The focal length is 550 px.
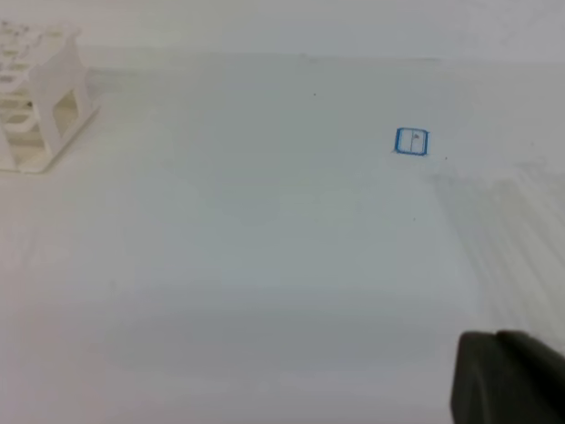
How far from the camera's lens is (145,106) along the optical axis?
474 mm

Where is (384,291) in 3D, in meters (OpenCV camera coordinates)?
(0.059, 0.046, 0.322)

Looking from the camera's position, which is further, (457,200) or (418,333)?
(457,200)

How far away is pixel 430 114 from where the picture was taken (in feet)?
1.59

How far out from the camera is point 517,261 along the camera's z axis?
0.35m

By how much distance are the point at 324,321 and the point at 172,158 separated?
0.18 meters

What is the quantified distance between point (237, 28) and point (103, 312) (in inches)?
14.29

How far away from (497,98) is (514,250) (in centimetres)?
20.7

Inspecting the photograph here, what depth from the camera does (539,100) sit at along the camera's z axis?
51.8cm

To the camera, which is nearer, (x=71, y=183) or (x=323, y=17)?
(x=71, y=183)

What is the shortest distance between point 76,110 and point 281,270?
0.23 m

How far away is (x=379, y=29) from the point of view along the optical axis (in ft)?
1.86

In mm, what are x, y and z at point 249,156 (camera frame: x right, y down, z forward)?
(-25, -42, 420)

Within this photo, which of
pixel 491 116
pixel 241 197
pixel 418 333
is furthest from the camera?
pixel 491 116

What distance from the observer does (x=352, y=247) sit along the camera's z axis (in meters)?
0.35

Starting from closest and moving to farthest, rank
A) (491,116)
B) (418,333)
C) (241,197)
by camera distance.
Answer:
(418,333), (241,197), (491,116)

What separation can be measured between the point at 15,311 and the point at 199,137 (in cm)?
19.7

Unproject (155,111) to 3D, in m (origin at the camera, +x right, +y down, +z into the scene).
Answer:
(-0.107, -0.084, 0.467)

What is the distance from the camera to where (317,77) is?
1.746 ft

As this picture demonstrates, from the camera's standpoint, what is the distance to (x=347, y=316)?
1.003 ft

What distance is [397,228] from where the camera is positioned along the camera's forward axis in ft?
1.20

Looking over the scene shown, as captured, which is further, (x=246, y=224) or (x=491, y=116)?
(x=491, y=116)

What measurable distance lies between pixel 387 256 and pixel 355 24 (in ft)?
1.01
